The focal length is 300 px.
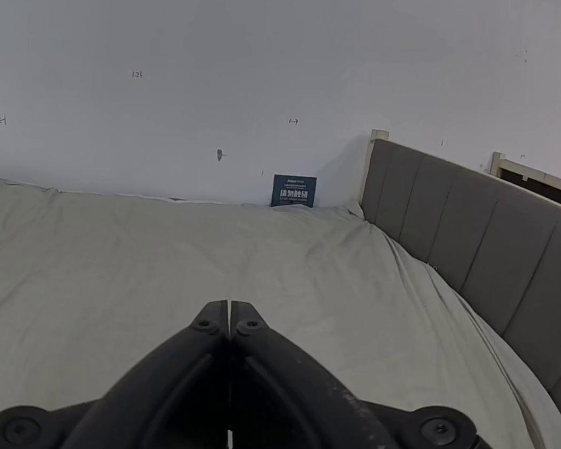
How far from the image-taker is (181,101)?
39.21 inches

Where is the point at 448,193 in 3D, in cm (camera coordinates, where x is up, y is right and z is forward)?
(6.2, 42.9, 69.8)

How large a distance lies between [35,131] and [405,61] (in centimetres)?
159.4

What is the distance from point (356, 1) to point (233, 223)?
988mm

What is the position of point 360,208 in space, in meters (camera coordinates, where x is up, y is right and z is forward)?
(0.057, 0.316, 1.165)

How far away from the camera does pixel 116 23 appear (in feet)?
2.684

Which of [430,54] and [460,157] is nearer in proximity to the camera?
[430,54]

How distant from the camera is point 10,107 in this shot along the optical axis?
2.738 feet

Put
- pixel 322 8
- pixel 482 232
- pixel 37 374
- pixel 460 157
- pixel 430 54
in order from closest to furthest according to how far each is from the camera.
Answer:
pixel 37 374 → pixel 482 232 → pixel 322 8 → pixel 430 54 → pixel 460 157

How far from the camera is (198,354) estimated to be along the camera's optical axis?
80mm

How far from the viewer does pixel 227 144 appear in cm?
109.6

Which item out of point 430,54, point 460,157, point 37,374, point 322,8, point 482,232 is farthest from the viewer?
point 460,157

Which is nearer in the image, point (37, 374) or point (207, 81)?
point (37, 374)

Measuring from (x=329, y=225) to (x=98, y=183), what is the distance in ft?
2.971

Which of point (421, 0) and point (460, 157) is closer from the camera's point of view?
point (421, 0)

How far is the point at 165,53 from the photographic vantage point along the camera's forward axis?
2.983ft

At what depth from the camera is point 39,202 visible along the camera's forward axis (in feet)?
2.616

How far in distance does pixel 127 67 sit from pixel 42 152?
0.518 m

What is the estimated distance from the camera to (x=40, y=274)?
1.648ft

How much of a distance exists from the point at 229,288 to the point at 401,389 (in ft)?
1.280

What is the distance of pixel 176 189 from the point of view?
44.29 inches

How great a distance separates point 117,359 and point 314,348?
32.3cm

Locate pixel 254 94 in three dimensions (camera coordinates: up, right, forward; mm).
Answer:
(479, -89, 1039)
